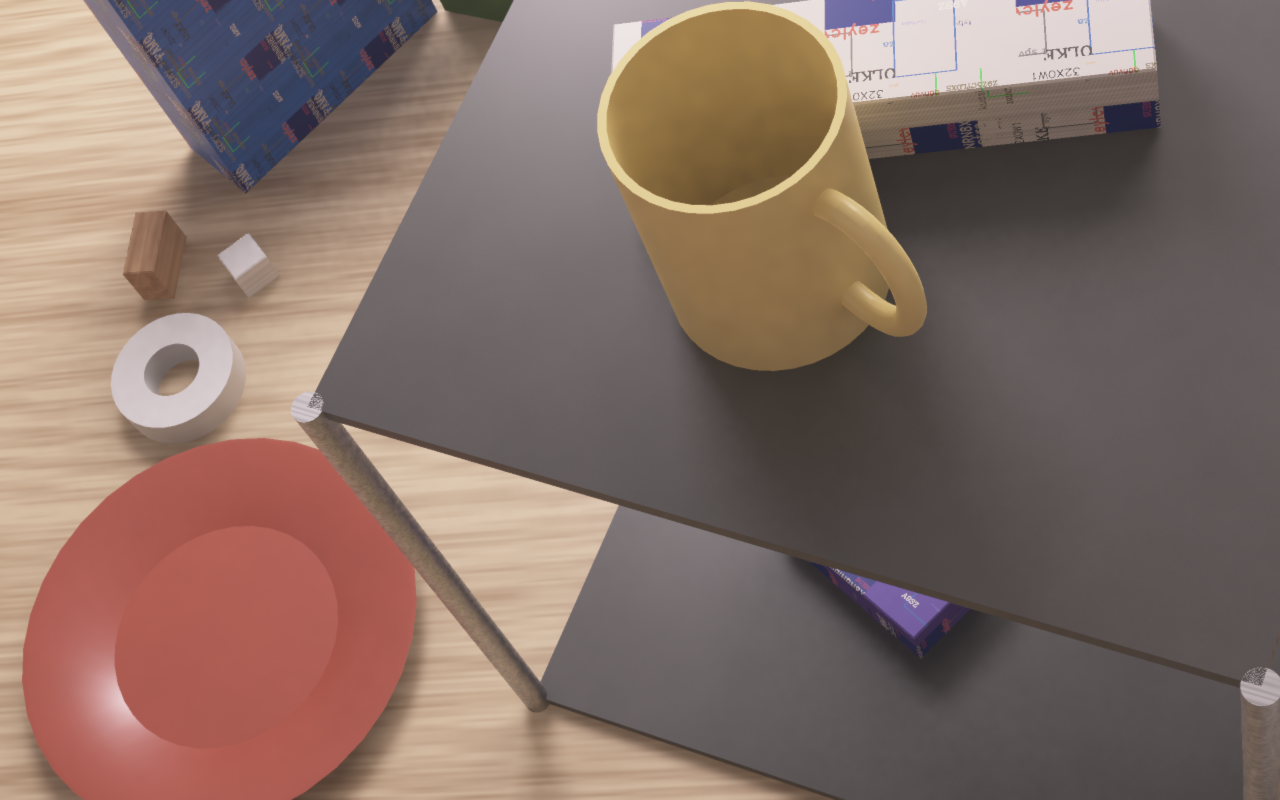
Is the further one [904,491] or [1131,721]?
[1131,721]

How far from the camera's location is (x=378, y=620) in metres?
1.134

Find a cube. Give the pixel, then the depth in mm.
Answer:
[248,265], 1245 mm

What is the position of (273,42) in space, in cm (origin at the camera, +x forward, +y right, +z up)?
(124.2, -19.9, 19.4)

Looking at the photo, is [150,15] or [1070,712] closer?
[1070,712]

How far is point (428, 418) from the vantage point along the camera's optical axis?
32.52 inches

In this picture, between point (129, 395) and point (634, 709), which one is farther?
point (129, 395)

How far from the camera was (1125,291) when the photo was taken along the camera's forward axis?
783 mm

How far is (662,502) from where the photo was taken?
0.787 meters

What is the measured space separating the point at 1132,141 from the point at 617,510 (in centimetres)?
40.4

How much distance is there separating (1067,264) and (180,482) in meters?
0.570

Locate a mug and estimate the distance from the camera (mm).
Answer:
(739, 139), 812 mm

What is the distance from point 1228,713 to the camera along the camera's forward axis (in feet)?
3.335

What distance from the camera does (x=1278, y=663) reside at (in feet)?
3.351

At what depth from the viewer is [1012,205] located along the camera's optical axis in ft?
2.655

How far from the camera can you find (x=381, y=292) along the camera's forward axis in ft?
2.812

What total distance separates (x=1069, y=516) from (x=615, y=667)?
1.283 ft

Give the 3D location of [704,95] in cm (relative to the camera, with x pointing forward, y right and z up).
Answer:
(78.5, 2.2, 10.5)

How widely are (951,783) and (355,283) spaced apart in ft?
1.434
